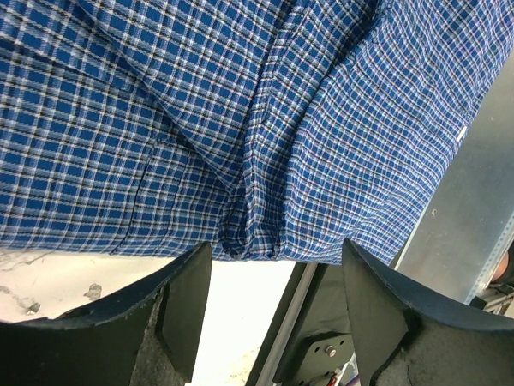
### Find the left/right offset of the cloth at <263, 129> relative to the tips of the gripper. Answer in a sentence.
The off-center distance of the cloth at <263, 129> from the gripper centerline is 0.5 cm left.

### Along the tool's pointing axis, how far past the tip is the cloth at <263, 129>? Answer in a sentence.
Along the tool axis, the cloth at <263, 129> sits beyond the tool tip by 4.4 cm.

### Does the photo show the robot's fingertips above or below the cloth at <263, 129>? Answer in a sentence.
The robot's fingertips appear below the cloth at <263, 129> in the photo.

